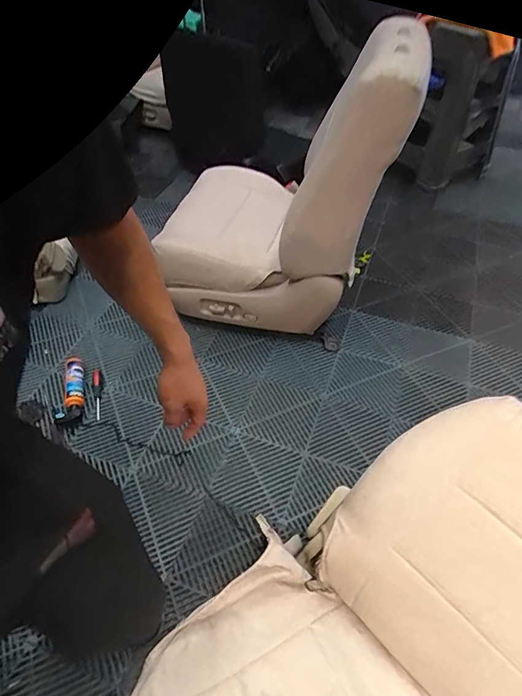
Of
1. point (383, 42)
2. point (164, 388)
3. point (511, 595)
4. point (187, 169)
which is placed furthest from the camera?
point (187, 169)

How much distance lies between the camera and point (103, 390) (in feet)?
4.168

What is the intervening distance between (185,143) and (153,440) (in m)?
1.508

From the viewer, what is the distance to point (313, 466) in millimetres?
1150

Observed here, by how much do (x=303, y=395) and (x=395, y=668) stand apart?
0.677 metres

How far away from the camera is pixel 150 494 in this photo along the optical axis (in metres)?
1.087

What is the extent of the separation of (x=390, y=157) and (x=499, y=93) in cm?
142.1

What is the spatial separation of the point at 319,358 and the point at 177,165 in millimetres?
1286

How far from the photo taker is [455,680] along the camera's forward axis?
0.689 meters

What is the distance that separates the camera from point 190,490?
1102 mm

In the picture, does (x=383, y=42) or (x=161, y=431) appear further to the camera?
(x=161, y=431)

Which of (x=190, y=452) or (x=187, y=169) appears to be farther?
(x=187, y=169)

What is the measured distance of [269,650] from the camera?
74.3cm

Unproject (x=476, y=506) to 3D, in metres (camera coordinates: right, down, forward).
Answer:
(0.355, 0.262, 0.738)

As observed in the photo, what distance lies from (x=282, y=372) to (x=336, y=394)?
0.567ft

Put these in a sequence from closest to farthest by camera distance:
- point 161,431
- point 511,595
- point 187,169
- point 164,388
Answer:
point 164,388, point 511,595, point 161,431, point 187,169

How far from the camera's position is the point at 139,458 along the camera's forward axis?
45.21 inches

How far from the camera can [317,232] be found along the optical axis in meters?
1.161

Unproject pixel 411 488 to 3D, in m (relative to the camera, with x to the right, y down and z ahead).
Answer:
(0.261, 0.244, 0.776)

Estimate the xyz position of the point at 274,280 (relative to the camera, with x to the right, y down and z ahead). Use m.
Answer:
(0.038, -0.193, 1.272)

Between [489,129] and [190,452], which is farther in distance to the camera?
[489,129]

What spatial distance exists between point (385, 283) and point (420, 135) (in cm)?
83.1

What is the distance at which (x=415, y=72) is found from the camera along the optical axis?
934 millimetres
